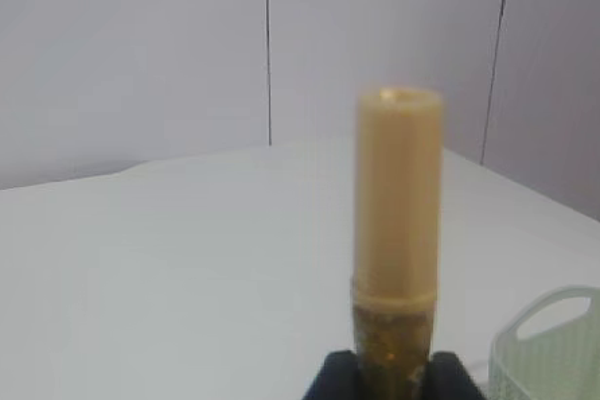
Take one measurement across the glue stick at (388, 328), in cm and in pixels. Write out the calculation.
True span ~ 1.3 cm
Edge pixels: (354, 327), (432, 330)
Span in the image = sqrt((432 - 354)**2 + (330 - 327)**2) = 78 px
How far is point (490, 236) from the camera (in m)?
0.698
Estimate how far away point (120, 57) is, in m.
0.735
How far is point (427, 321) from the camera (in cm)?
10.6
